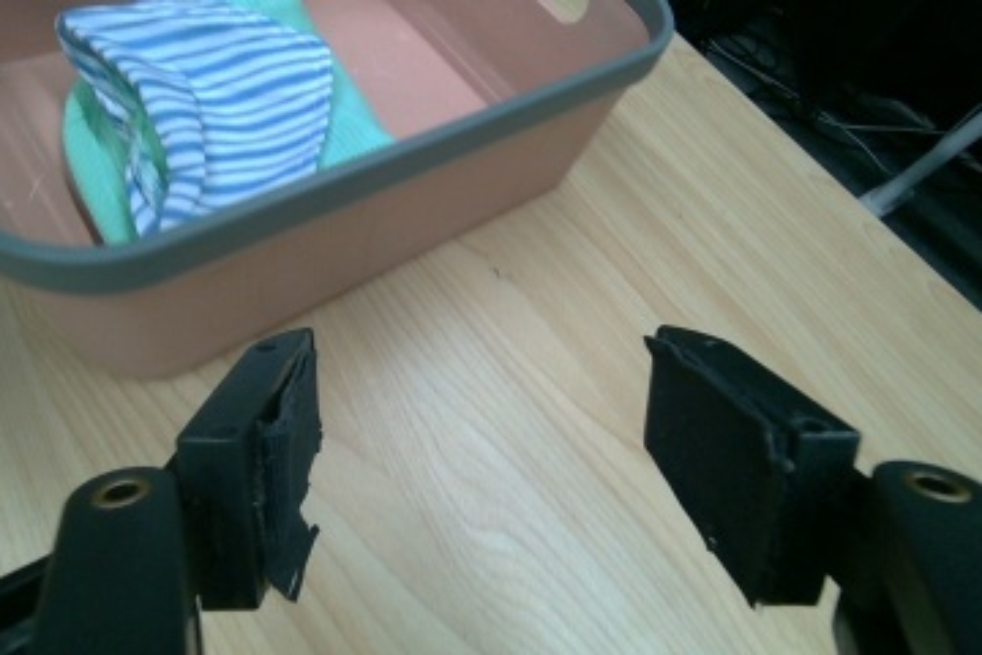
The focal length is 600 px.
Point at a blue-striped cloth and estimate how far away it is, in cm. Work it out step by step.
Position in the image: (211, 80)
Edges: (112, 122), (320, 41)
Size in pixels = sqrt((320 - 112)**2 + (122 - 41)**2) = 223 px
Real size ~ 9.5 cm
Distance from the camera = focal length * real size / size in pixels = 600 * 9.5 / 223 = 25.6 cm
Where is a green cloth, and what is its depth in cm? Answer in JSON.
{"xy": [94, 148], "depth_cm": 24.3}
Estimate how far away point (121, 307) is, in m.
0.166
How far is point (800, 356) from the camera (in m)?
0.291
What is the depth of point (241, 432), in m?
0.068
